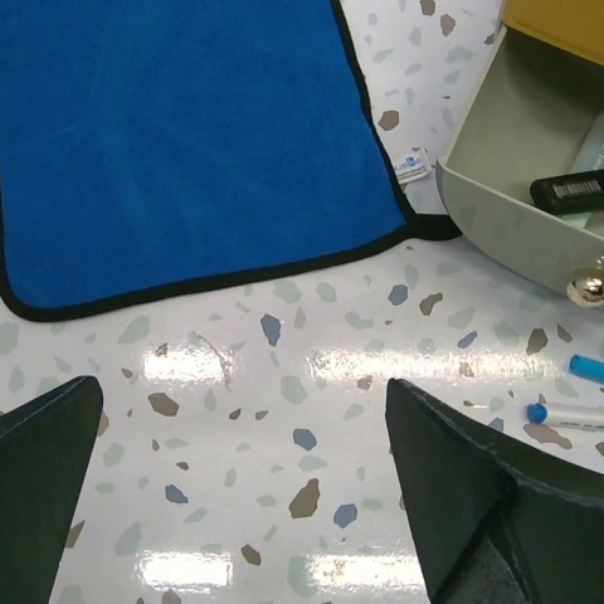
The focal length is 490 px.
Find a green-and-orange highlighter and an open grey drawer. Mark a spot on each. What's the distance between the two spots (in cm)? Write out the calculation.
Green-and-orange highlighter: at (594, 189), depth ≈ 29.3 cm
Open grey drawer: at (512, 240), depth ≈ 28.3 cm
Difference in the image plane ≈ 6.4 cm
Depth difference = 29.3 − 28.3 = 1.0 cm
Distance = √(difference in the image plane² + depth difference²) = √(6.4² + 1.0²) = 6.5 cm
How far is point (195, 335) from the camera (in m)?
0.33
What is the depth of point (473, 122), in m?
0.27
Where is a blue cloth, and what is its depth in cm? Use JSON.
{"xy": [186, 140], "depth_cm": 35.6}
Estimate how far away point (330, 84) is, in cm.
36.7
